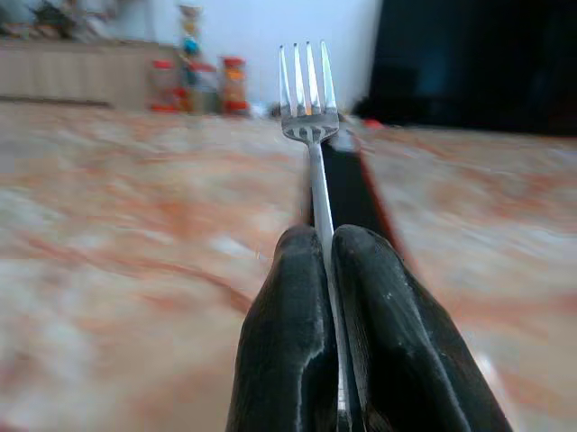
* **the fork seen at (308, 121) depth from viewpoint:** 14.9 cm
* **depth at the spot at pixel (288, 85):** 15.9 cm
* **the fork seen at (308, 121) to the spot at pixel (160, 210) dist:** 31.1 cm
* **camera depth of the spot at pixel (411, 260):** 34.5 cm
